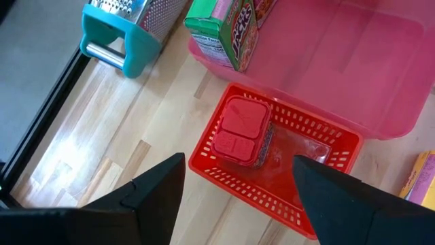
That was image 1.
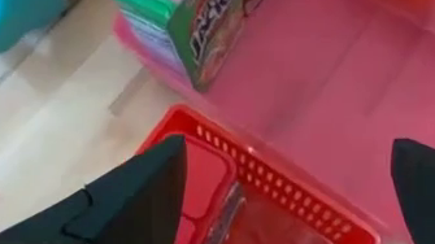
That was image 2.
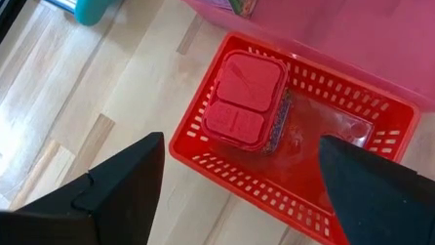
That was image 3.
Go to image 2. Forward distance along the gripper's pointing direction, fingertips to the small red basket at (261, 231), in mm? 143 mm
